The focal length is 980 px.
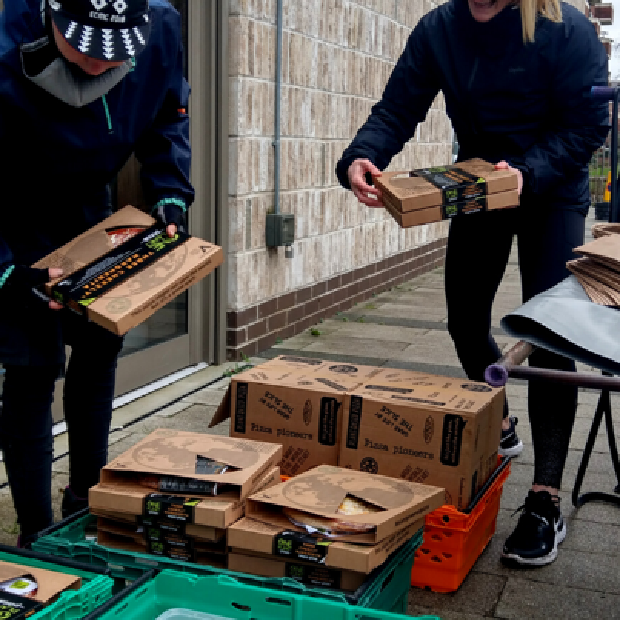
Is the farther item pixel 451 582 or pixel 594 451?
pixel 594 451

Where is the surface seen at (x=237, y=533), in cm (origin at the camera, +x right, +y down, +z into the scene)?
(-19, 58, 253)

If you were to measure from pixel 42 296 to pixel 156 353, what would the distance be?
263 centimetres

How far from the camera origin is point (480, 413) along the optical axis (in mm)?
2901

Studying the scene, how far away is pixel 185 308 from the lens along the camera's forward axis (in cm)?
546

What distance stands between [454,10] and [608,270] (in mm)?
1282

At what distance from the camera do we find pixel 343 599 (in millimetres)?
2329

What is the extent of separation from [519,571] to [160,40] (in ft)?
6.36

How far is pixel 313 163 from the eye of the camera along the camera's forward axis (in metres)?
6.67

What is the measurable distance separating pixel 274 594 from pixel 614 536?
5.38ft

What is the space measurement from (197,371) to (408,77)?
2.55 meters

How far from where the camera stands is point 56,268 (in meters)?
2.55

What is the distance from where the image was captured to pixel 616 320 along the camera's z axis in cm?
206

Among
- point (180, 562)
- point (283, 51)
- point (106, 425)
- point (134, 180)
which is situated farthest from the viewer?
point (283, 51)

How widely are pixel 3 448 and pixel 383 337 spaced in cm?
425

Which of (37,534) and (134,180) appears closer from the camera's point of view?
(37,534)

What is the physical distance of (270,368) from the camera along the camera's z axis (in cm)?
335

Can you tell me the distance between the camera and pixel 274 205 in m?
6.08

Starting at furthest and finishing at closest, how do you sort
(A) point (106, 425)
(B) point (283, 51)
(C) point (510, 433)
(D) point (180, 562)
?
1. (B) point (283, 51)
2. (C) point (510, 433)
3. (A) point (106, 425)
4. (D) point (180, 562)

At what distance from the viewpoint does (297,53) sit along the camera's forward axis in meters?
6.33

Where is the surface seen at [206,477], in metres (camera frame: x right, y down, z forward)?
(-0.28, 0.45, 2.63)

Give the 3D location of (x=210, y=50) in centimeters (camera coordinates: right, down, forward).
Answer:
(-54, -142, 547)
